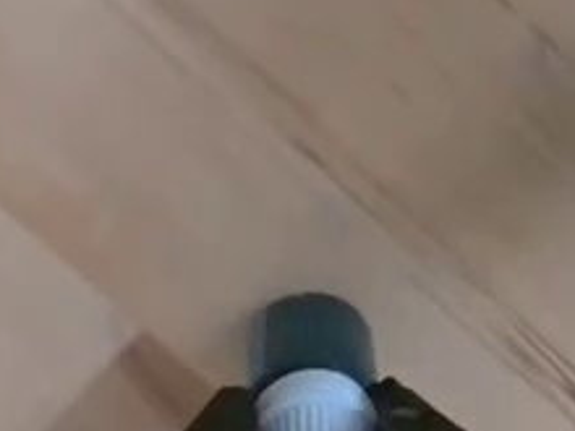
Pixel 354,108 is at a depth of 12 centimetres.
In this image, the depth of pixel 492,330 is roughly 13 centimetres.
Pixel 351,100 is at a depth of 12 centimetres.
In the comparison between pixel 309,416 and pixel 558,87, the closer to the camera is pixel 309,416.
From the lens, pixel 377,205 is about 13 centimetres away.
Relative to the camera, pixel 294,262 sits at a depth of 13 centimetres.
